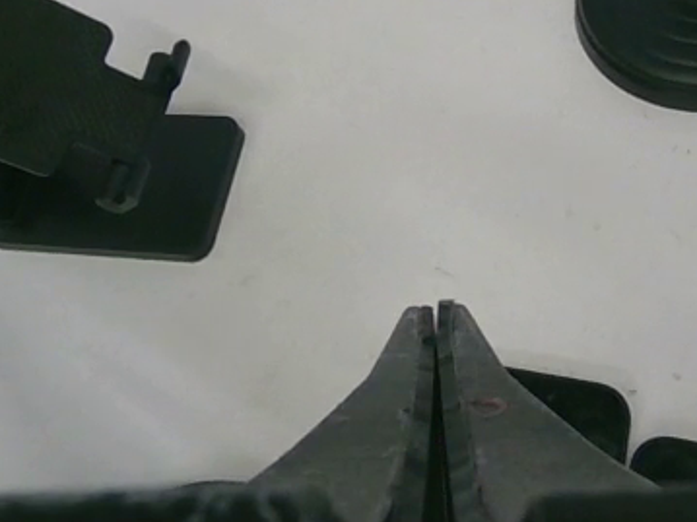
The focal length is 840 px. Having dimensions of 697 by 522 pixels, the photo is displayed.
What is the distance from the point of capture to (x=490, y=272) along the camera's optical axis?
0.33m

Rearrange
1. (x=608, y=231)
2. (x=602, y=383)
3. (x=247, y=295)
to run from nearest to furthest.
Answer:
1. (x=602, y=383)
2. (x=608, y=231)
3. (x=247, y=295)

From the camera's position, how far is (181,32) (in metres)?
0.43

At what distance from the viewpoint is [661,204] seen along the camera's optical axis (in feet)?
1.04

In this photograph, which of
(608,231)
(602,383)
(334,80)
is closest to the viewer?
(602,383)

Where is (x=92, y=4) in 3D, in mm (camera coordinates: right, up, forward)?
(-136, 138, 460)

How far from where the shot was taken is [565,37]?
0.36 metres

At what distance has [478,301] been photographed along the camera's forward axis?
32.3 cm

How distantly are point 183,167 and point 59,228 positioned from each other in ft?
0.20

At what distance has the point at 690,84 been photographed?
32.2 centimetres

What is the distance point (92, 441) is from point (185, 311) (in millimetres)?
272

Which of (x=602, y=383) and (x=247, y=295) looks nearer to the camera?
(x=602, y=383)

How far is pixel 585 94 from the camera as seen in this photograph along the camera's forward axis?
34.8cm

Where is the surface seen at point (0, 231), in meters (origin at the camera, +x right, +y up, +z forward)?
(-0.156, 0.014, 0.399)

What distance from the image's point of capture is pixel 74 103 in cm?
32.4

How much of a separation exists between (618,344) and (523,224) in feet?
0.20

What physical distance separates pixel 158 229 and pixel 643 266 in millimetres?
204

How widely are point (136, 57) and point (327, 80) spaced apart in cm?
10.6

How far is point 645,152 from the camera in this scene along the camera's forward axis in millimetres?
329

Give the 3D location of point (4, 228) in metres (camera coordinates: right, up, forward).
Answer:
(-0.154, 0.016, 0.398)

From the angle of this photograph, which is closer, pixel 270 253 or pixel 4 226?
pixel 270 253

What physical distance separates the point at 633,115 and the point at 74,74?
222 mm

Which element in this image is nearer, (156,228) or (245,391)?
(245,391)
